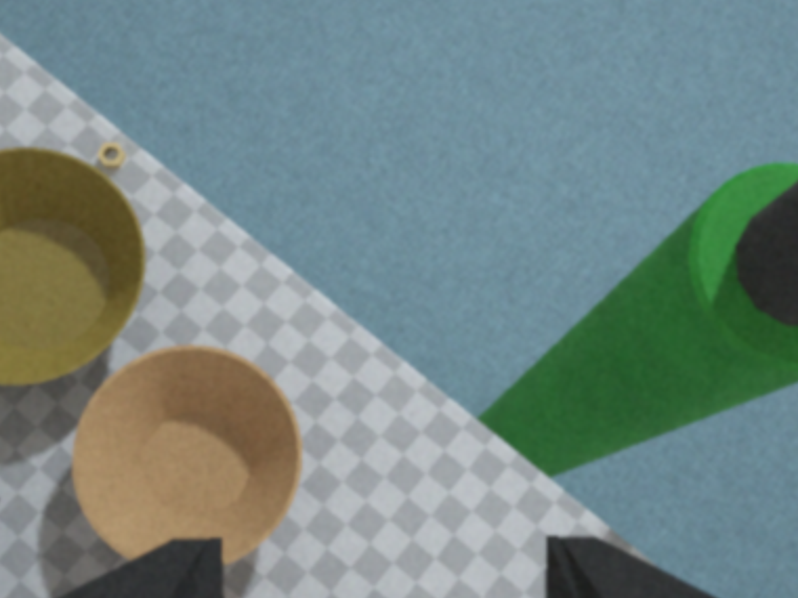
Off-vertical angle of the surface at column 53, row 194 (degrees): 33
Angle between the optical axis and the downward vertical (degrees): 15
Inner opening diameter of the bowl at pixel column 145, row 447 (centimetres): 7.9
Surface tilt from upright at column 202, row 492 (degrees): 90
